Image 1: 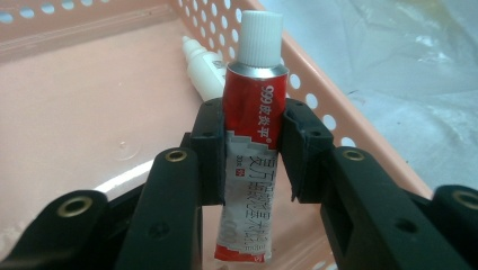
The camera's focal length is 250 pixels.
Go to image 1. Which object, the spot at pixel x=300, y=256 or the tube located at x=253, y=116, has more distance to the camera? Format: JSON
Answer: {"estimate": "spot at pixel x=300, y=256"}
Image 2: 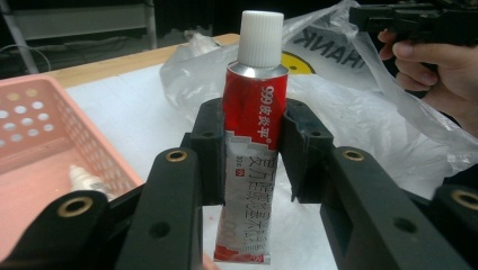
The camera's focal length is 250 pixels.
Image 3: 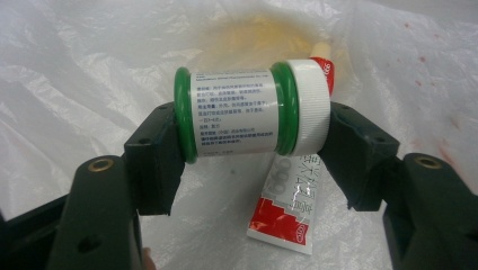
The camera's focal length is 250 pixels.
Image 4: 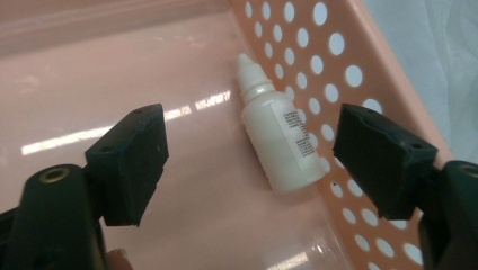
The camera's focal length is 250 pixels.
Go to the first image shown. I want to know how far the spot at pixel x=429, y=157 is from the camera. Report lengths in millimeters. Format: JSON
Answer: {"estimate_mm": 208}
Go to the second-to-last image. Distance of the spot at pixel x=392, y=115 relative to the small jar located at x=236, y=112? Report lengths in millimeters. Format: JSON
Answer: {"estimate_mm": 133}
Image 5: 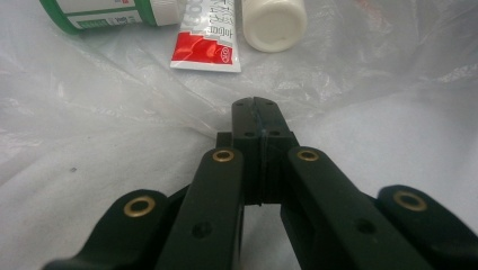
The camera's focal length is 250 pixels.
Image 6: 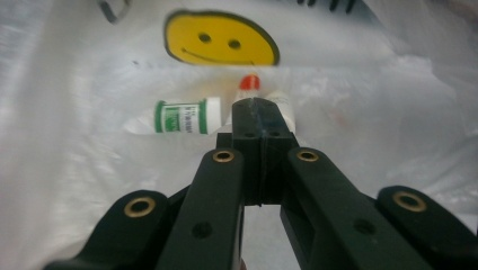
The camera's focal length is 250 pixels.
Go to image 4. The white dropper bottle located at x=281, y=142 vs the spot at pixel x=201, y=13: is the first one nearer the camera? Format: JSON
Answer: {"estimate": true}
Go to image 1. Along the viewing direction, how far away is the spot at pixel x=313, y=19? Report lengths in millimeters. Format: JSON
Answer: {"estimate_mm": 268}
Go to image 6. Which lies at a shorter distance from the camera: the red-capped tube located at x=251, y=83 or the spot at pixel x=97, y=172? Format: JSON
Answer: {"estimate": "spot at pixel x=97, y=172"}
